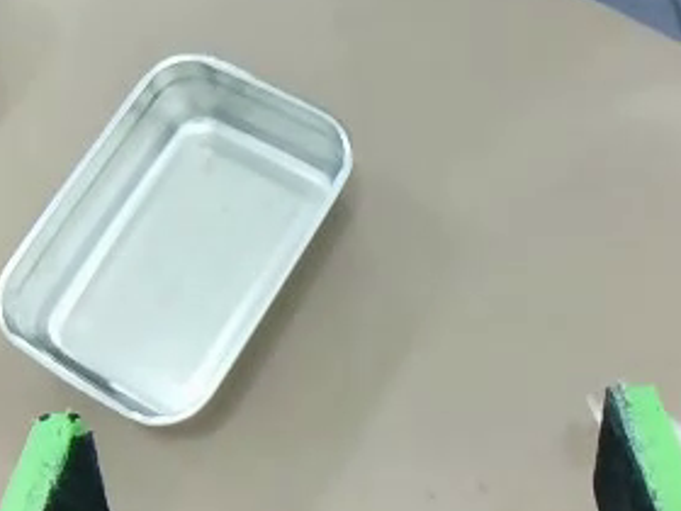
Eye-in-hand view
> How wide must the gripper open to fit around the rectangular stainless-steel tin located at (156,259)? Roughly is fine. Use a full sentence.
The breadth of the rectangular stainless-steel tin located at (156,259) is about 5 inches.
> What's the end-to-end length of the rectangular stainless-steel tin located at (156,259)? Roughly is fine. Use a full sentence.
Judging from the image, the rectangular stainless-steel tin located at (156,259) is about 8 inches long.
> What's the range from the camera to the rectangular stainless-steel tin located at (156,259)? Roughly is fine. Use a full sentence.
Looking through the camera, the rectangular stainless-steel tin located at (156,259) is about 19 inches away.
